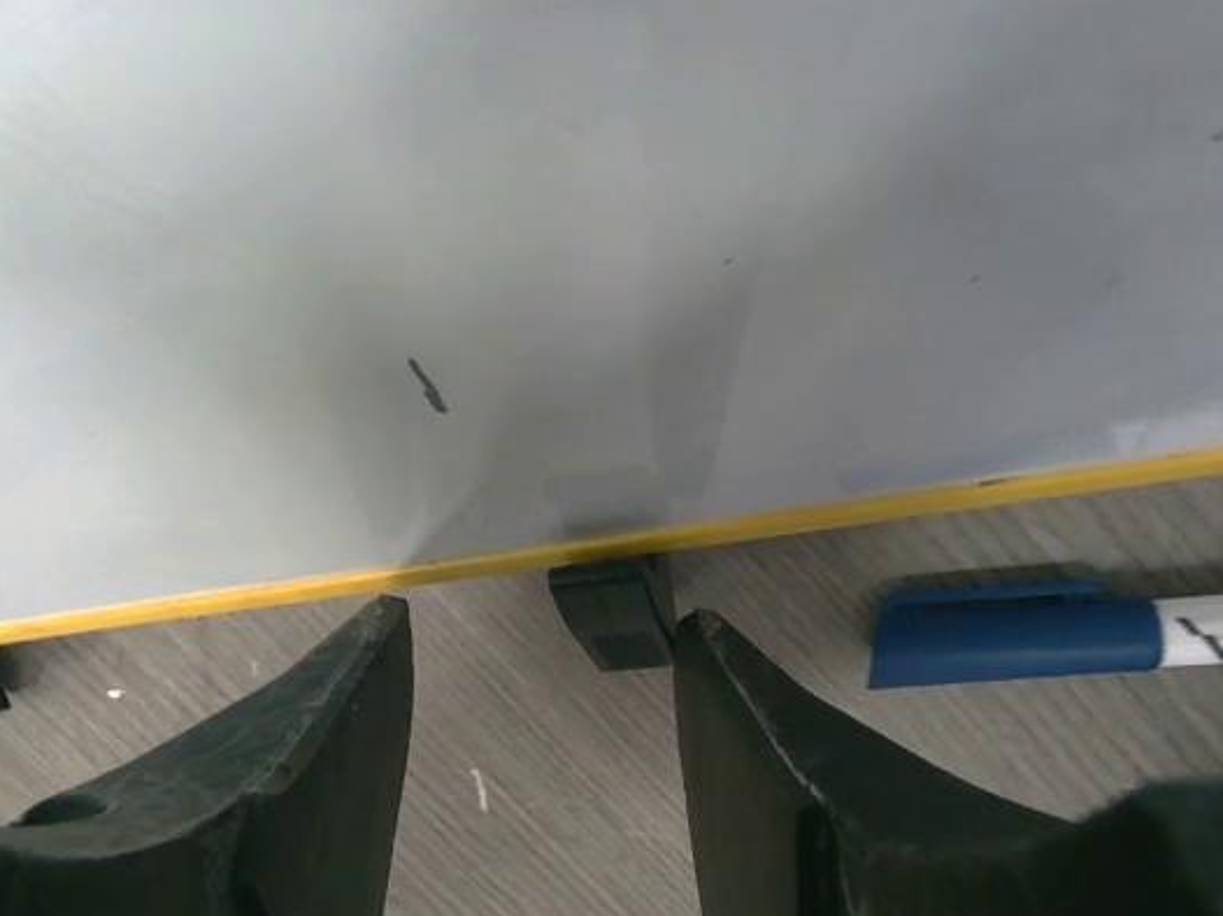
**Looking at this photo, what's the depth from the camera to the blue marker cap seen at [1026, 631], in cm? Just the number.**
15

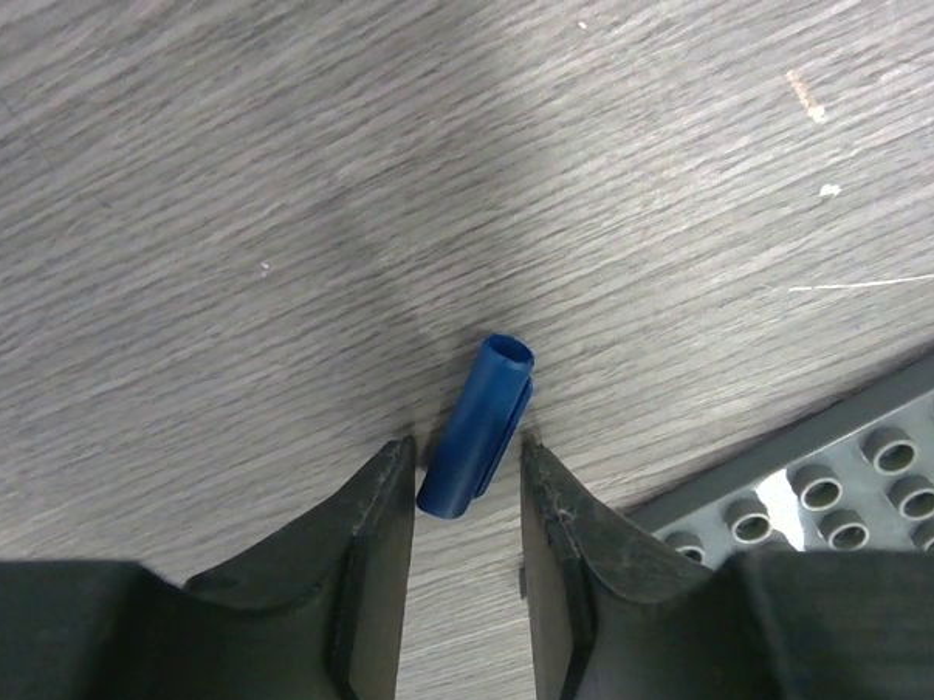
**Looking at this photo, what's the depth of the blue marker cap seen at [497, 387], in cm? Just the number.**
13

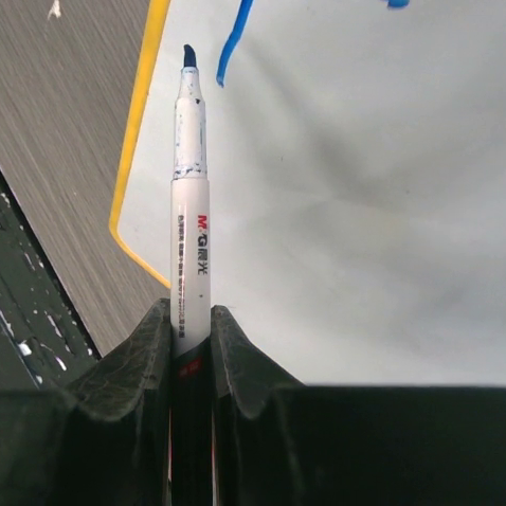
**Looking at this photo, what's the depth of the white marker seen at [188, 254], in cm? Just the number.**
12

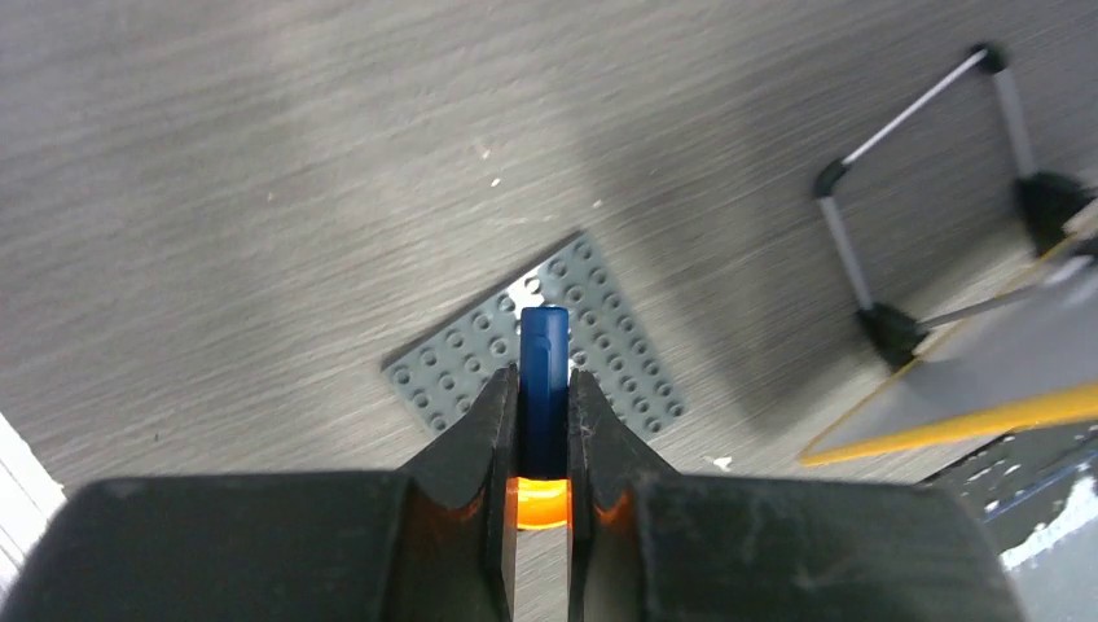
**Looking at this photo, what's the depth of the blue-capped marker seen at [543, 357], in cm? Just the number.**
13

